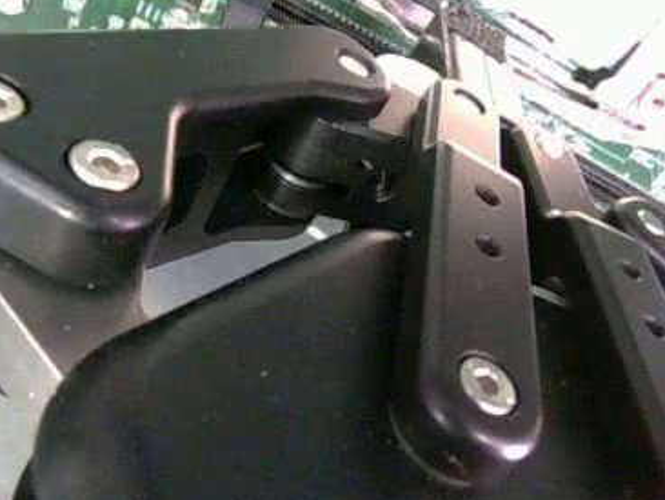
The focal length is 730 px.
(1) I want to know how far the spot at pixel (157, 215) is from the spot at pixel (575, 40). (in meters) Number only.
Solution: 0.114
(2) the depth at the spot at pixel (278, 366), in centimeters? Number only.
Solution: 6.4
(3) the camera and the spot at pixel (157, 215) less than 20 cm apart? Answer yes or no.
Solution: Yes.
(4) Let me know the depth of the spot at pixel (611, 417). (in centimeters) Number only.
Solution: 7.4
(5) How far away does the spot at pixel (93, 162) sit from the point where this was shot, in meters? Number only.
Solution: 0.073
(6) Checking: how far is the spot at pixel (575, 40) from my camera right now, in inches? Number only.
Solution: 6.1
